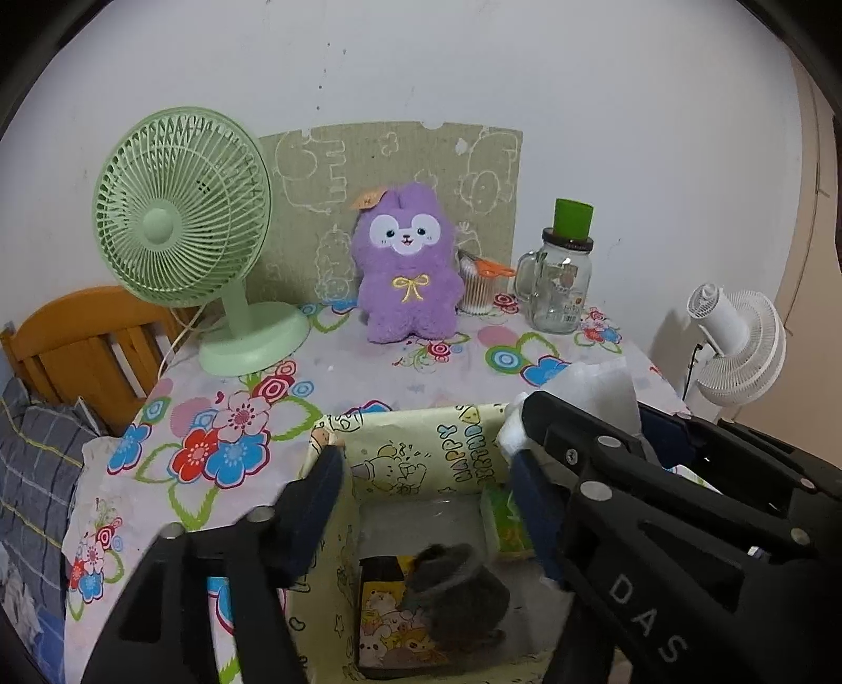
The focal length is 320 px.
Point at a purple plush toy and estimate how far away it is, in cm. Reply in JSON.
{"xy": [401, 243], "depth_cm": 37.7}
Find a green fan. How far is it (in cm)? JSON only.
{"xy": [182, 198], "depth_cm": 19.1}
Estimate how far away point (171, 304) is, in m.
0.269
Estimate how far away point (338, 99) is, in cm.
32.4
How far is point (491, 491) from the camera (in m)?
0.208
